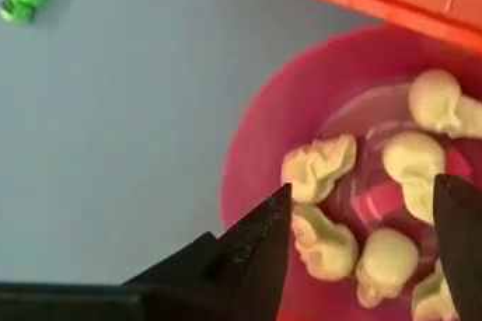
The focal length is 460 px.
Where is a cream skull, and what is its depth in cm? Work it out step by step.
Position in the image: (387, 262)
Edges: (365, 305), (401, 234)
Size in the image = sqrt((401 - 365)^2 + (305 - 234)^2) = 80 px
Physical size ≈ 3.2 cm
Depth = focal length * physical size / size in the image = 460 * 3.2 / 80 = 18.4 cm
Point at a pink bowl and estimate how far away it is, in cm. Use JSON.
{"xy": [335, 93], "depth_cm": 18.5}
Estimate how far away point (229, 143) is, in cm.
21.4
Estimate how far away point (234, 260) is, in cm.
6.5
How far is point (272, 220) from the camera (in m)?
0.080
